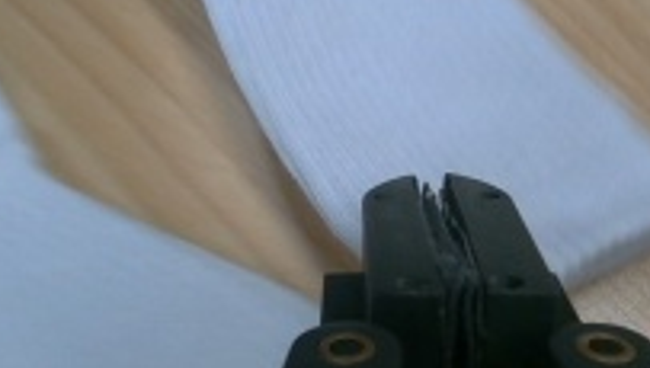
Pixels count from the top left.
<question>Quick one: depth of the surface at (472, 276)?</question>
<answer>Roughly 3.1 in from the viewpoint.</answer>
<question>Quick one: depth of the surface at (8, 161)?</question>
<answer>Roughly 6.6 in from the viewpoint.</answer>
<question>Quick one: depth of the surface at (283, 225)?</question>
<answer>Roughly 5.8 in from the viewpoint.</answer>
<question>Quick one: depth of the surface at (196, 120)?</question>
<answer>Roughly 6.5 in from the viewpoint.</answer>
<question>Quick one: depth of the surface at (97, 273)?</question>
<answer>Roughly 6.0 in from the viewpoint.</answer>
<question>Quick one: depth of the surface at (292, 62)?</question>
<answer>Roughly 6.4 in from the viewpoint.</answer>
